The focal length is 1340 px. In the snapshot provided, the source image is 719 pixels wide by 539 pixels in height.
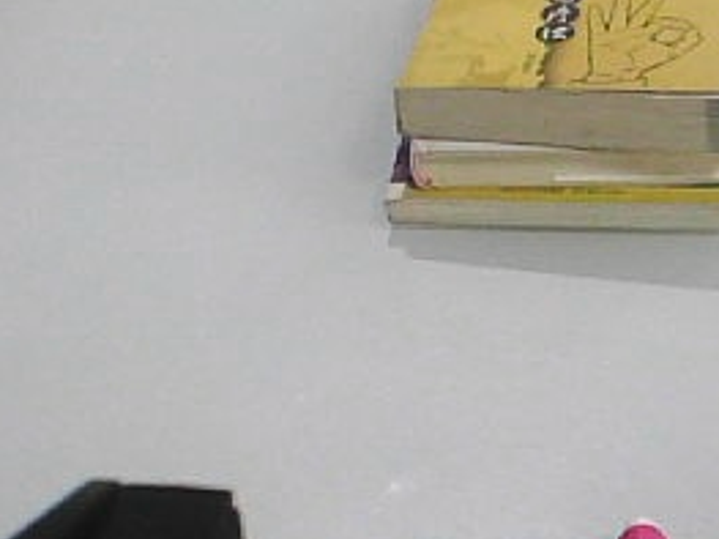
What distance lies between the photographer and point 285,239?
23.37 inches

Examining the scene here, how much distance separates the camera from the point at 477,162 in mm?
573

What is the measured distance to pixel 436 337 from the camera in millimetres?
533

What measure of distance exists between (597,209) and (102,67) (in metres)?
0.29

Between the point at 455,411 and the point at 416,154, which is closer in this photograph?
the point at 455,411

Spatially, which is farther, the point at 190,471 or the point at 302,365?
the point at 302,365

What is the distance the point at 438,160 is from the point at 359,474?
156 mm

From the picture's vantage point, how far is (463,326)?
1.761 ft

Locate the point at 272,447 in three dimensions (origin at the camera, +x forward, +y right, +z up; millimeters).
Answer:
(497, -32, -65)

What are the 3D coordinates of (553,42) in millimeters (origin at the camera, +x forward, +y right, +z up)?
(573, 84, 98)

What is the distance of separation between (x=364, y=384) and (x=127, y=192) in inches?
7.00

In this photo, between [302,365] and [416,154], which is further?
[416,154]

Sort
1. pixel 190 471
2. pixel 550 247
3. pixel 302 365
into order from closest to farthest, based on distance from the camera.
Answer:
pixel 190 471
pixel 302 365
pixel 550 247

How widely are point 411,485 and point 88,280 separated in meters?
0.19

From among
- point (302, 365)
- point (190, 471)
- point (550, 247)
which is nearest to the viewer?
point (190, 471)

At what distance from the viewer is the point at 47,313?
0.57 m

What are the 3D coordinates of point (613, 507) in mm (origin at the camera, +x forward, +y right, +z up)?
(456, 88, -82)

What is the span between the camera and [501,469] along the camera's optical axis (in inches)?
18.72

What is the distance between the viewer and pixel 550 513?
0.46 meters

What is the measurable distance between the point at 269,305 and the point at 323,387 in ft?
0.19

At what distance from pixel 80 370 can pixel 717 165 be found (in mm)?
273

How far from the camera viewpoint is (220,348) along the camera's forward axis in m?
0.54

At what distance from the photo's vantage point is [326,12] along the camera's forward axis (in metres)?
0.75
